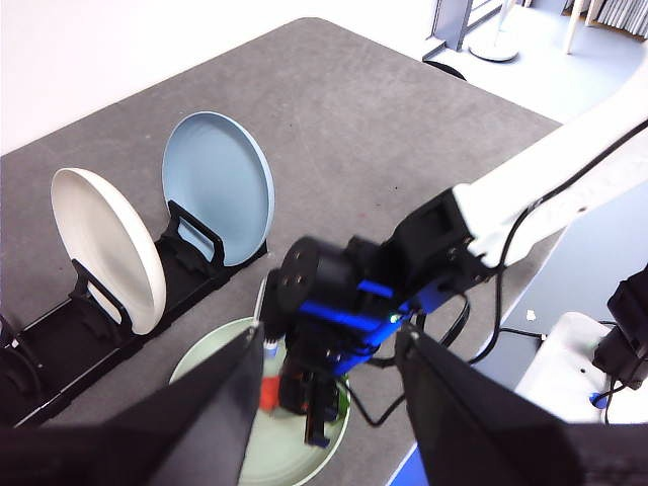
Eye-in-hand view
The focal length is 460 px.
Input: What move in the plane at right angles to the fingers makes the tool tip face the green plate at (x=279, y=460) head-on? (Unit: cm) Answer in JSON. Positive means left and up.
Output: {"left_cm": 5.3, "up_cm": -30.5}
